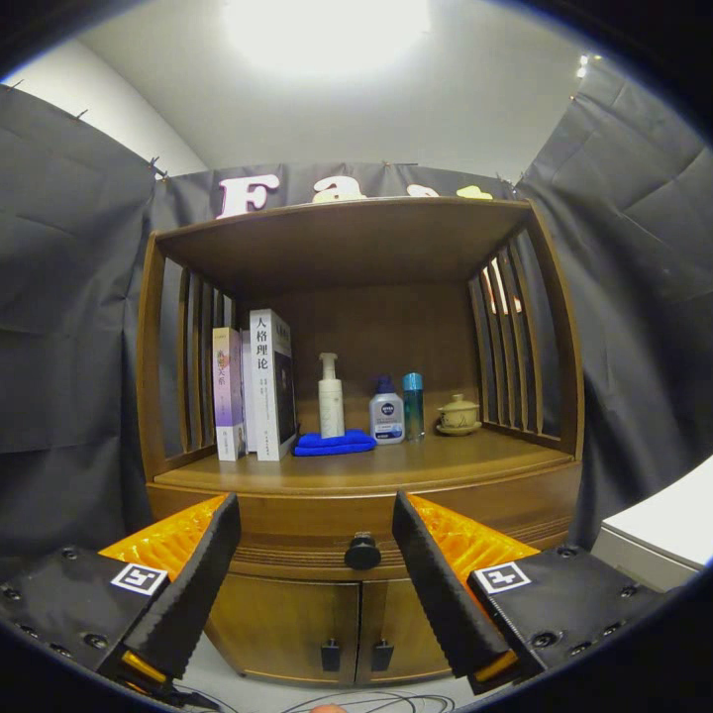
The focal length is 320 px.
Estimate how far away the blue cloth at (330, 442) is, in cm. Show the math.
Real size ≈ 12.5 cm
Edges: (295, 446), (372, 438)
Size in pixels = √((372 − 295)² + (446 − 438)²) = 77 px
Distance = focal length × real size / size in pixels = 320 × 12.5 / 77 = 51.9 cm
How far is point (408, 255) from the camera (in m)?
0.531
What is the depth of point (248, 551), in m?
0.313
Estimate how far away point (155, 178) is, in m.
1.159
